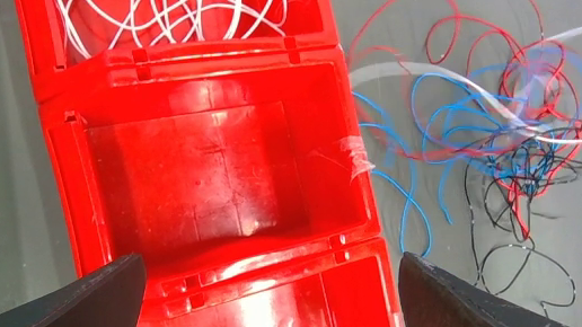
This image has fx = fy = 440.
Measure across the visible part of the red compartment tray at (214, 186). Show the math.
Physical size ~ 18.0 cm
Opposite edges: (71, 241), (368, 172)
Size in pixels = sqrt((368 - 71)**2 + (241 - 172)**2) = 305 px
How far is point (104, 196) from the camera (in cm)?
28.9
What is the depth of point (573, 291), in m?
0.450
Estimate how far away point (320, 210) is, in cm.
32.2
